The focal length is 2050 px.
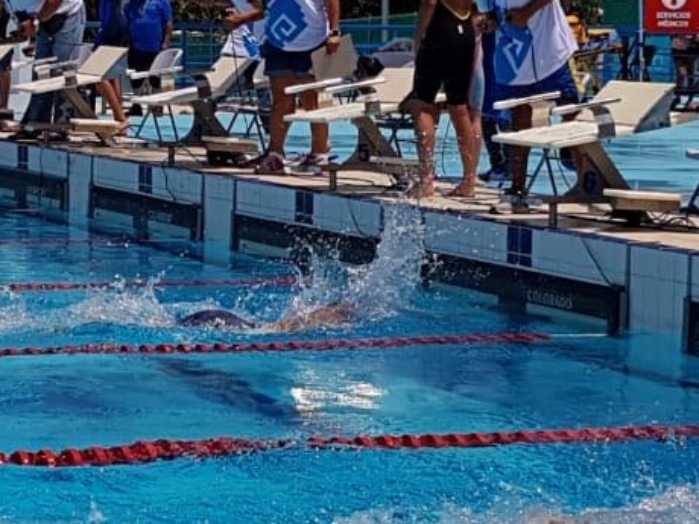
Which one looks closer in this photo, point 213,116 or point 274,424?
point 274,424

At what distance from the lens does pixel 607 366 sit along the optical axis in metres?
7.65

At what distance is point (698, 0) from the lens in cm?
2377

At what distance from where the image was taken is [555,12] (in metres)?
9.70

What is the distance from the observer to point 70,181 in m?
12.9

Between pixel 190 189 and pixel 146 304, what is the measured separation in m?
2.88

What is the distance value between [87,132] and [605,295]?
592 centimetres

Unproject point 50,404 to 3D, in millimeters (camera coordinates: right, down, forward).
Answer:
(-990, 475, 6750)

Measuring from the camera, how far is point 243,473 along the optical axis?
19.0ft

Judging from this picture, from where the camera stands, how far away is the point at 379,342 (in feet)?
26.2

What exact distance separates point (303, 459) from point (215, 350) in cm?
183

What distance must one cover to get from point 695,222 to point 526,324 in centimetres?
88

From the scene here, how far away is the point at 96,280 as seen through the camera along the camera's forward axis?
975cm

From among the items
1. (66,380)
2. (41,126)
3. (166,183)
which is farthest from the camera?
(41,126)

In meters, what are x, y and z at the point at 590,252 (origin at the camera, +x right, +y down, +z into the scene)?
(0.96, -0.04, 8.38)

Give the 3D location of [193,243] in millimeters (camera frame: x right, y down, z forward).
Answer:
(-853, -101, 11234)

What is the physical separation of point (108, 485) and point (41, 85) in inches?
331

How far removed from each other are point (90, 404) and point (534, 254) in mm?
2576

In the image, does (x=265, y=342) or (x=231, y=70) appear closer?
(x=265, y=342)

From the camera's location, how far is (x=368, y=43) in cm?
2691

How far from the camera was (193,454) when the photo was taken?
5918 millimetres

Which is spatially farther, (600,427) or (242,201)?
(242,201)

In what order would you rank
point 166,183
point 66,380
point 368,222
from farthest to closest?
point 166,183 > point 368,222 > point 66,380
